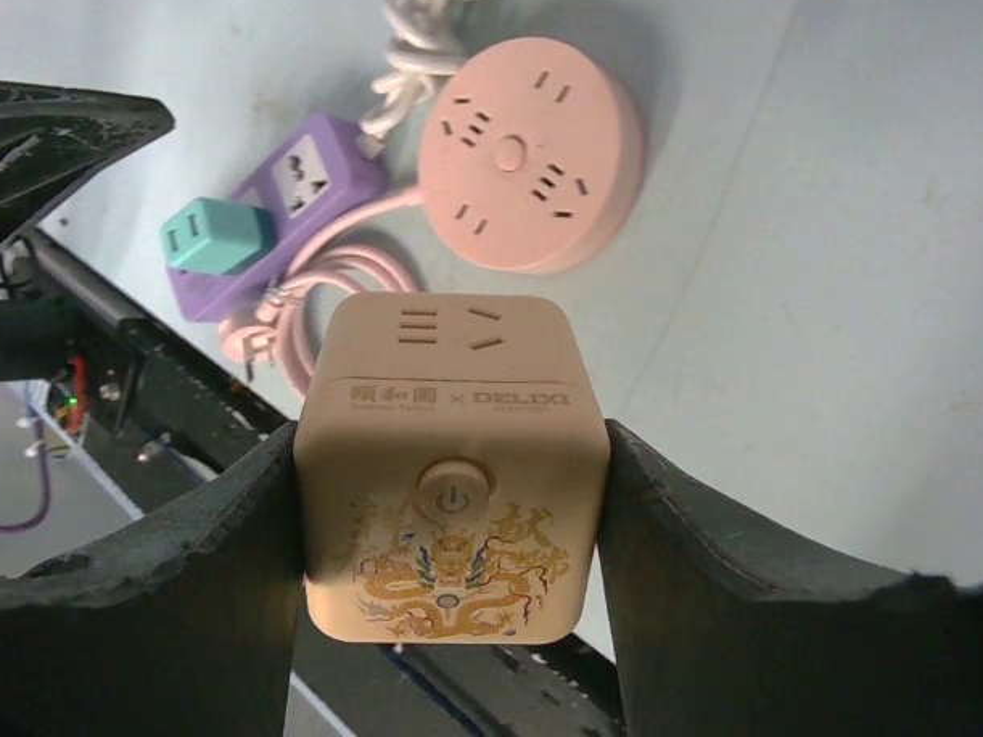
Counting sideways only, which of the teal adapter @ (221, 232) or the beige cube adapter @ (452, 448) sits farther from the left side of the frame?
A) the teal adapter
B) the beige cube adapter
B)
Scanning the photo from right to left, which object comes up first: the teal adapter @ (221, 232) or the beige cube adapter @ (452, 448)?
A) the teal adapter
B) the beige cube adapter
B)
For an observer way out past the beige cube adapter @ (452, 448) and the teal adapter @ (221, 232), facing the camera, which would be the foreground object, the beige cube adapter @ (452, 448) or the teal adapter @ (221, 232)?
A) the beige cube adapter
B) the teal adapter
B)
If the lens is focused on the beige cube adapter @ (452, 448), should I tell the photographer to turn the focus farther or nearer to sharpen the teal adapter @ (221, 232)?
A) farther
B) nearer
A)
